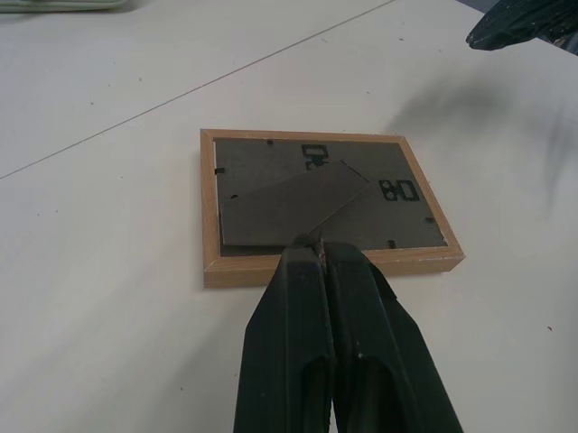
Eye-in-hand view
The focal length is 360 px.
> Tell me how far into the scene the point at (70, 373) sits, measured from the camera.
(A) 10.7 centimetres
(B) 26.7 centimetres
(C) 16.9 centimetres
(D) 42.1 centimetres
C
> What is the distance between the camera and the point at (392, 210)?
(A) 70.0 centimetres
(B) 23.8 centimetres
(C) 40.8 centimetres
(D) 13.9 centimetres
B
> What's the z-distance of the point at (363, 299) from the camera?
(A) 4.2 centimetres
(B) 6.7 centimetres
B
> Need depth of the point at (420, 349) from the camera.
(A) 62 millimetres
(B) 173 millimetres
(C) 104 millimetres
A
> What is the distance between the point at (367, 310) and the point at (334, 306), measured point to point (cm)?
0.6 centimetres.
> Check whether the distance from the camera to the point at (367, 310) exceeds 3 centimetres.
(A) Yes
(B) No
A
